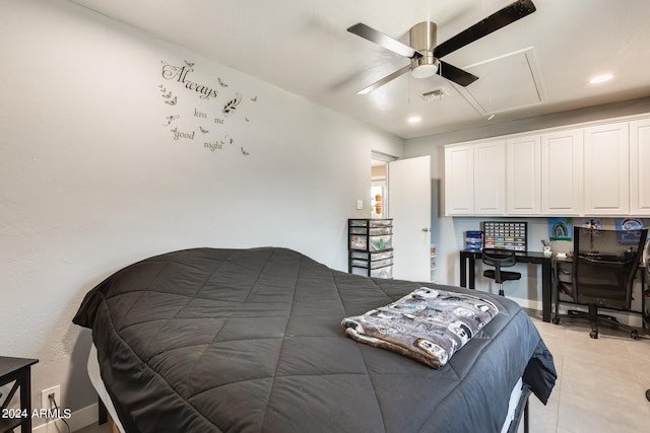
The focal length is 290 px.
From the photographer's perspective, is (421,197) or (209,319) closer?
(209,319)

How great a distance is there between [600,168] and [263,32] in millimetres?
3650

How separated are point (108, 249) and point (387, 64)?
94.6 inches

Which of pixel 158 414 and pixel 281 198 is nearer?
pixel 158 414

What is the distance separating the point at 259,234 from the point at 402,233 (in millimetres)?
2469

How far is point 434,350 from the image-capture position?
90 centimetres

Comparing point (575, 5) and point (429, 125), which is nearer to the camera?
point (575, 5)

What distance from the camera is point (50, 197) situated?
1.59 metres

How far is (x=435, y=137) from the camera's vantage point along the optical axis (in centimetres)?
454

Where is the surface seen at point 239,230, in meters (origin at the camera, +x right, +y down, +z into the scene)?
(-0.73, 0.12, 2.46)

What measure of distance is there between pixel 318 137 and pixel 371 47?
125 centimetres

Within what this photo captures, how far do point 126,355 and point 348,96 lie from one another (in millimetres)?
2806

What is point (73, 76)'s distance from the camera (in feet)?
5.50

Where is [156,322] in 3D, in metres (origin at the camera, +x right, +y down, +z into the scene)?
(-0.72, 0.46, 1.25)

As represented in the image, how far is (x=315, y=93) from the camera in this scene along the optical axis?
2971mm

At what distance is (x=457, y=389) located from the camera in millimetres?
805

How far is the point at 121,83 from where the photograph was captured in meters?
1.85

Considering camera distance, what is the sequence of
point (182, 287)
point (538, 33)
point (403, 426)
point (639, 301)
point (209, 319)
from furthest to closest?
1. point (639, 301)
2. point (538, 33)
3. point (182, 287)
4. point (209, 319)
5. point (403, 426)

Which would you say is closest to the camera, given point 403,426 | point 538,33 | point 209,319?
point 403,426

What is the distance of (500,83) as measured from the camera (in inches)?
107

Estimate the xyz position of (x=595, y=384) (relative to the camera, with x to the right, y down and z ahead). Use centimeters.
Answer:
(196, 122, 211)

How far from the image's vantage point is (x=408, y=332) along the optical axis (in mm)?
1027

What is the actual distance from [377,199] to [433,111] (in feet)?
8.20
